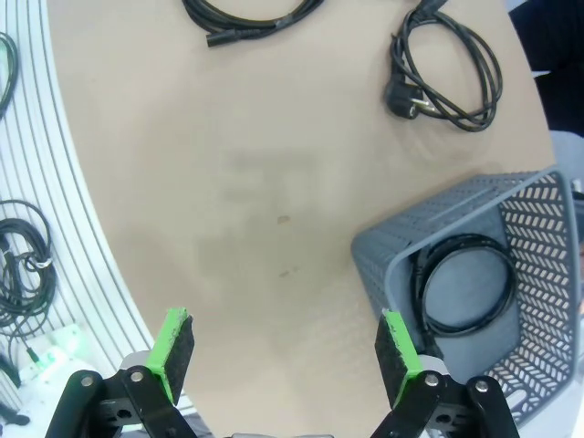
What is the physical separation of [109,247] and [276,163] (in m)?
0.206

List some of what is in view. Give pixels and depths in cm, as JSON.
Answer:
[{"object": "chunky plug", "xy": [401, 97], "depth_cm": 30.6}]

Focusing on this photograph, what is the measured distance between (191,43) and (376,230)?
11.03 inches

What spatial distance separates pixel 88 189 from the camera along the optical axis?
1.036ft

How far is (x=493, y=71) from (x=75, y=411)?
0.494m

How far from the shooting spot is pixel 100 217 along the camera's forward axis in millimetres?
322

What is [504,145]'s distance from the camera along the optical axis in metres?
0.359

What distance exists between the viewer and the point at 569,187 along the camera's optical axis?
0.796 feet

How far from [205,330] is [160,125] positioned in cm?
23.0

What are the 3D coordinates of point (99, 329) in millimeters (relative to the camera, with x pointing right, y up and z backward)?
(-331, -178, -484)

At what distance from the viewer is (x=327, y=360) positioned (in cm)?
37.5

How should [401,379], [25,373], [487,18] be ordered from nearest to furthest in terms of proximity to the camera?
[401,379] < [487,18] < [25,373]

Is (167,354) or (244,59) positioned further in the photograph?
(244,59)

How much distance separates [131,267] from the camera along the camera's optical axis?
334 millimetres

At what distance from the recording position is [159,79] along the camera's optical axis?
0.308m

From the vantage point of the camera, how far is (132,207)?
0.325 m

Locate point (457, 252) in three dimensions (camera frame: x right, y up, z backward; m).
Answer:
(0.191, -0.030, -0.351)

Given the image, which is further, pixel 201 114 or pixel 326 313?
pixel 326 313
